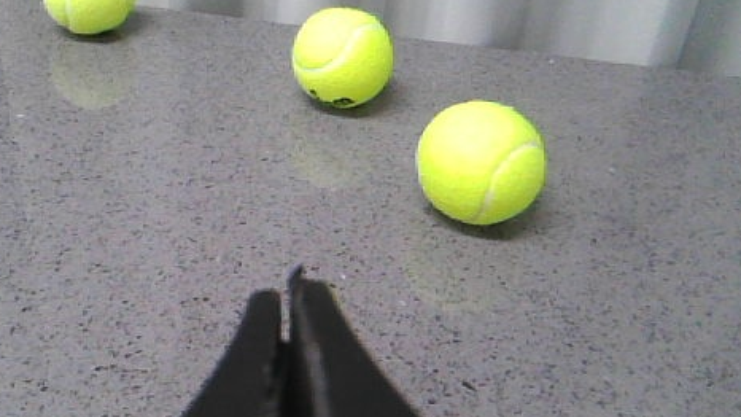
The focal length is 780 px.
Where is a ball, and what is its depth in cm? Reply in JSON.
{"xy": [481, 163], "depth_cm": 39.5}
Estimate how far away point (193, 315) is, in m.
0.356
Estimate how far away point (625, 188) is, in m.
0.468
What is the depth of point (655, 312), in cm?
37.8
